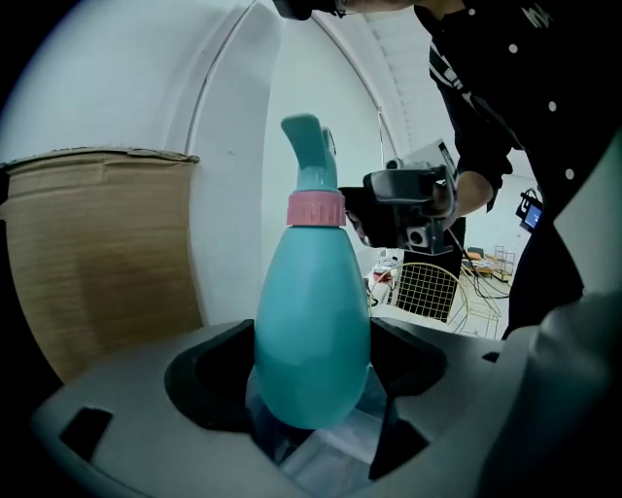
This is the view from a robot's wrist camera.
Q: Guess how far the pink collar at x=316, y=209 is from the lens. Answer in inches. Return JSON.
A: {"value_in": 2.7}
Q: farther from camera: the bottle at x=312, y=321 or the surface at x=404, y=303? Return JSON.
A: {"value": "surface at x=404, y=303"}
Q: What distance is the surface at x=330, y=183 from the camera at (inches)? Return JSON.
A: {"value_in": 2.8}
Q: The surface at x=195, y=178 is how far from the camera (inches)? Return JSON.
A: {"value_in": 4.8}
